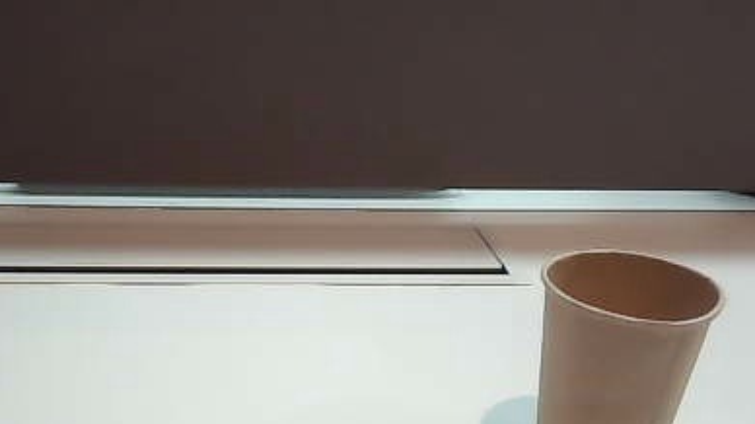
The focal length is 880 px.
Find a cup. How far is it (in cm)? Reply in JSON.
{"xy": [608, 415], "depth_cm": 36.8}
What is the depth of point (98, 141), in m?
0.672
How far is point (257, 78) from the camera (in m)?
0.658
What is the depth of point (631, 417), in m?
0.367
